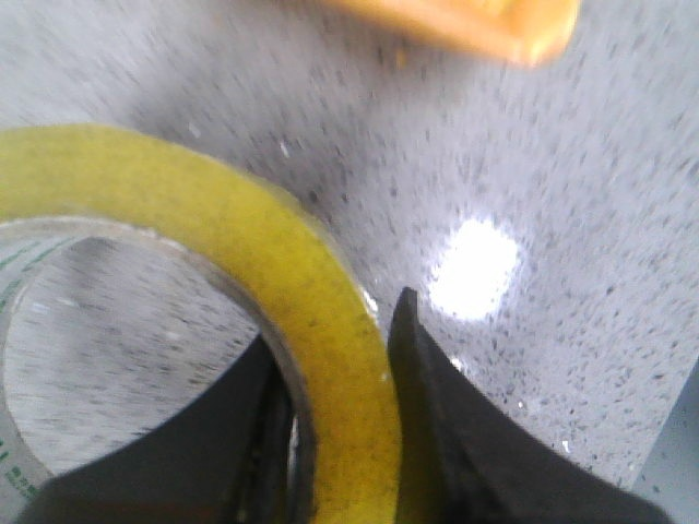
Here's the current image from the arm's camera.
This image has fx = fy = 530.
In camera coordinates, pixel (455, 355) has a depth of 19.7 cm.
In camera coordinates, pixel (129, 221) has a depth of 9.0 cm.
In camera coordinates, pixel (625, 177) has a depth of 19.4 cm.
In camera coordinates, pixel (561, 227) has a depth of 19.5 cm.
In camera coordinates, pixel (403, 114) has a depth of 19.9 cm.
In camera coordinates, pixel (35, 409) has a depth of 20.8 cm.
